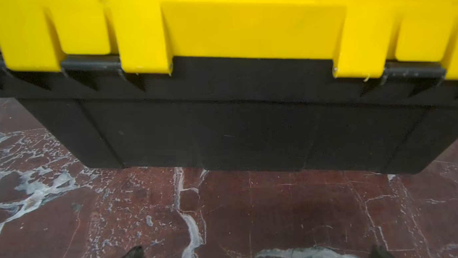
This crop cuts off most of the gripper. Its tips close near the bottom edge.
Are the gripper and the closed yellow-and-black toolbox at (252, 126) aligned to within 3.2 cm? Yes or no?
yes
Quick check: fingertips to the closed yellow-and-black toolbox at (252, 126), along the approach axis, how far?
89 mm
